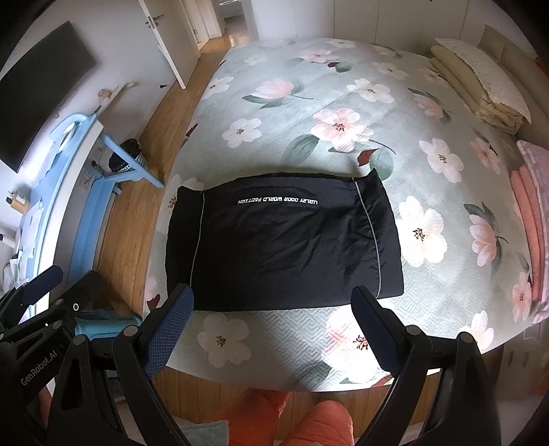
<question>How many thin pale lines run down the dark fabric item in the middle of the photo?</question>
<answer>Two thin pale lines run down it, one near each end.</answer>
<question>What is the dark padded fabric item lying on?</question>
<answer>It is lying on a bed with a pale grey-green cover printed with large flowers.</answer>
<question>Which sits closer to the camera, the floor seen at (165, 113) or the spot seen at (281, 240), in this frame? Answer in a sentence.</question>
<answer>That would be the spot seen at (281, 240).</answer>
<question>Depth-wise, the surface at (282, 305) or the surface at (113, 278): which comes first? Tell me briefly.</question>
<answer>The surface at (282, 305), by the look of it.</answer>
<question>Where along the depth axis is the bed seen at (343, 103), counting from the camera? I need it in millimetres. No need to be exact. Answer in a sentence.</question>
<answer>I'd say 666mm.</answer>
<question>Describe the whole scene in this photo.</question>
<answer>A bedroom is seen from above, with a dark padded fabric item lying flat on a bed with a floral cover. A light blue desk and a dark screen are on the left, and pillows are on the right. Black gripper parts reach in from the bottom corners.</answer>
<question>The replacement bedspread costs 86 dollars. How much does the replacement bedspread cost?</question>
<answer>86 dollars</answer>
